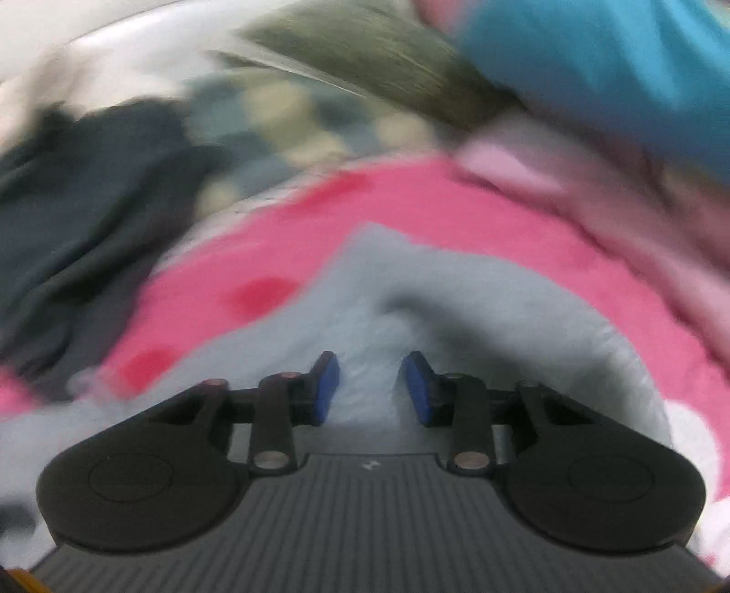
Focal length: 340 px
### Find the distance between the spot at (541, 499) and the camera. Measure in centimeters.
Roughly 4.5 cm

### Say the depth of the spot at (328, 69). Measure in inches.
Roughly 13.5 in

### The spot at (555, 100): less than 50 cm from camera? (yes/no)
Yes

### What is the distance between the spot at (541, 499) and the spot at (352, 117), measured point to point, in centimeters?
Roughly 33.7 cm

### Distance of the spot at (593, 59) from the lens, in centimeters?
Roughly 16.2 cm

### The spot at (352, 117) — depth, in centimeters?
Roughly 31.2 cm

